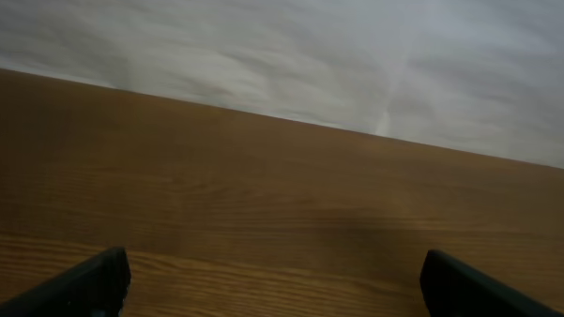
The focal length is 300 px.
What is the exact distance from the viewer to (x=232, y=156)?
47.7 cm

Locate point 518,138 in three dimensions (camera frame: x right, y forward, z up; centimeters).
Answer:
(52.6, 68.6, 4.5)

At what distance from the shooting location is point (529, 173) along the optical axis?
67.3 centimetres

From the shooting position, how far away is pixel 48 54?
1.841 ft

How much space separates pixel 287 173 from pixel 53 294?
40.6cm

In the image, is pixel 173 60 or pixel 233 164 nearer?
pixel 233 164

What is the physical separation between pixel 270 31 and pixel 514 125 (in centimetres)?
55.9

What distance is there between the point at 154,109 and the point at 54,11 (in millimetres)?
241

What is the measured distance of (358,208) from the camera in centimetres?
42.9

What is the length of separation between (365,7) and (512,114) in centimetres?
40.1

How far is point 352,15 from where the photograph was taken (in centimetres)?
54.6

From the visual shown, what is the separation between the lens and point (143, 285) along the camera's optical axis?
10.41 inches

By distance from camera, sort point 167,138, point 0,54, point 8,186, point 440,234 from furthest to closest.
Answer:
point 0,54 → point 167,138 → point 440,234 → point 8,186

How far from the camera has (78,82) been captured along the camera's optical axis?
592 millimetres

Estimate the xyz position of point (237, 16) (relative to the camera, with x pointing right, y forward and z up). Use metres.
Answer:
(-0.080, 0.541, 0.256)

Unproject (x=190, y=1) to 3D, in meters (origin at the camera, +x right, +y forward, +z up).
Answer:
(-0.160, 0.525, 0.277)

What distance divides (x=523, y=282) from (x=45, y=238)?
1.737ft

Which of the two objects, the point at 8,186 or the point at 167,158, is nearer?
the point at 8,186

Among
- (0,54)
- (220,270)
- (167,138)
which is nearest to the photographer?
(220,270)

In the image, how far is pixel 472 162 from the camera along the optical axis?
0.654 meters

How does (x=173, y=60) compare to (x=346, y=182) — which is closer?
(x=346, y=182)

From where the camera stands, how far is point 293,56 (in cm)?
58.1

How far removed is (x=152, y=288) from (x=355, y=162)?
1.266ft
